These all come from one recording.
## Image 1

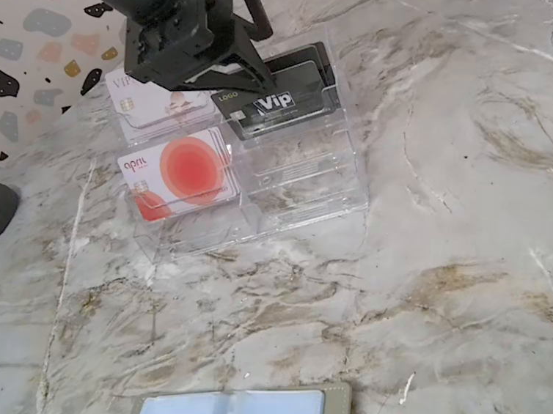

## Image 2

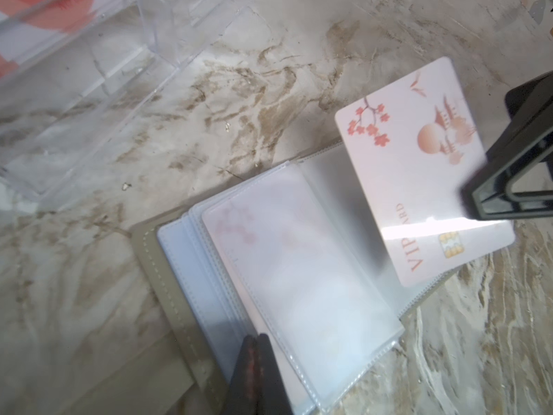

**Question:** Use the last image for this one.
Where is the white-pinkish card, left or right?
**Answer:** Right

